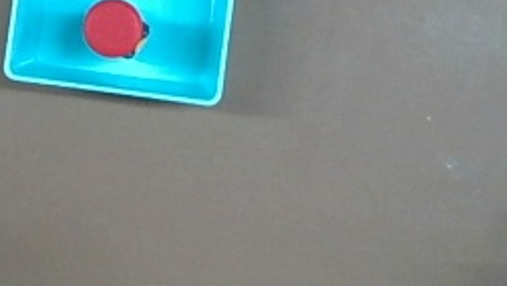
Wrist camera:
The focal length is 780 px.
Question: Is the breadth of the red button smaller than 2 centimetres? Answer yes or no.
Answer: No.

